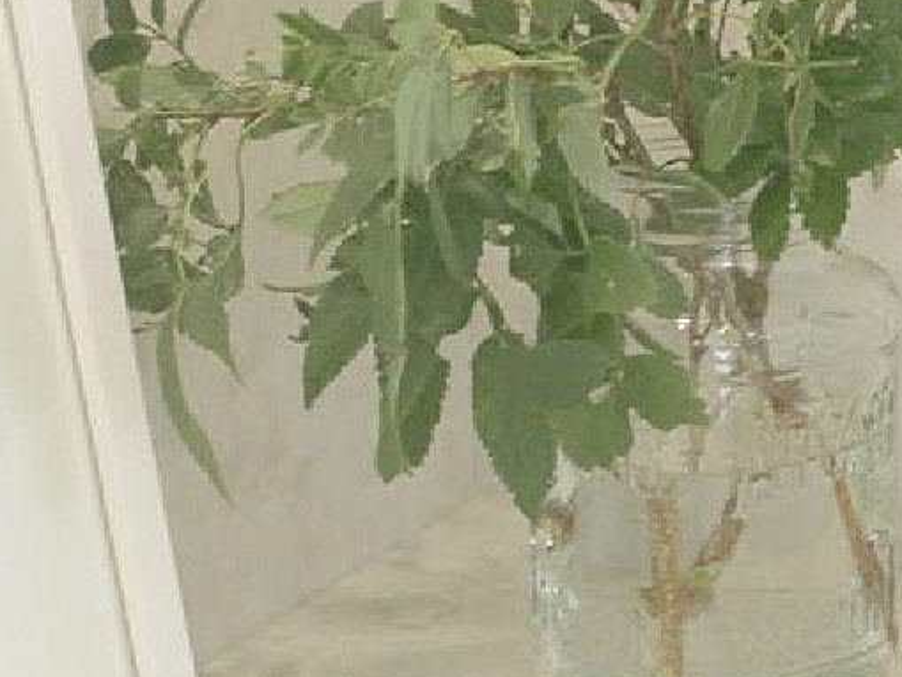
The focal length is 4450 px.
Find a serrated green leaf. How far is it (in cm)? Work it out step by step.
Pixel: (183, 406)
Endpoints: (156, 328), (224, 497)
Span in the image = √((224 - 156)² + (497 - 328)²) = 182 px
Actual span ≈ 5.0 cm
Depth = focal length × actual span / span in the image = 4450 × 5.0 / 182 = 122.3 cm
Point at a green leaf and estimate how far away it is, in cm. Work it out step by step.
Pixel: (513, 422)
Endpoints: (488, 337), (537, 513)
Span in the image = √((537 - 488)² + (513 - 337)²) = 183 px
Actual span ≈ 5.0 cm
Depth = focal length × actual span / span in the image = 4450 × 5.0 / 183 = 121.6 cm
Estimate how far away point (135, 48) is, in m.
1.313
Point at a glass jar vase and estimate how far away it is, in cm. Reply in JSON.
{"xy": [734, 513], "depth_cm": 136.3}
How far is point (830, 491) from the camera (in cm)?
138.1
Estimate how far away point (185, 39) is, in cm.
138.2
